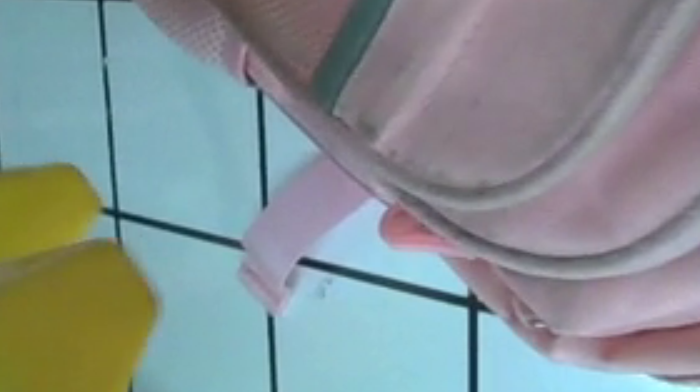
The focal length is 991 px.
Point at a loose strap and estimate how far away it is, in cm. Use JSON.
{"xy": [299, 230], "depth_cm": 37.6}
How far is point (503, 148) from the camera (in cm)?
18.8
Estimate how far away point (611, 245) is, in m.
0.190
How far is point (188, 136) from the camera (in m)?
0.414
